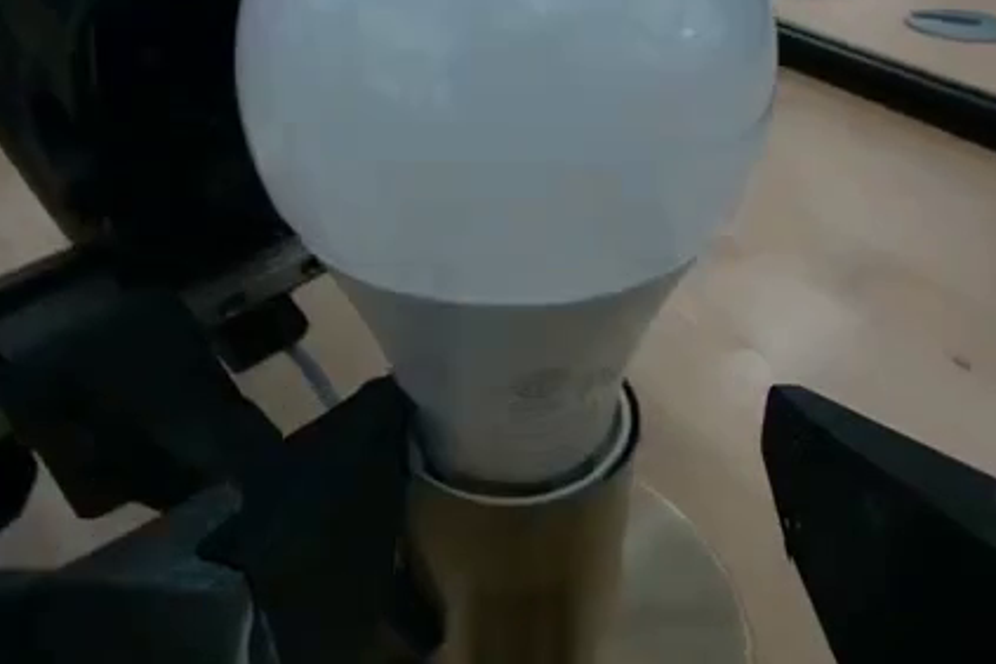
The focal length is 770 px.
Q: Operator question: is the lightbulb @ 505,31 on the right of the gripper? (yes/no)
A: No.
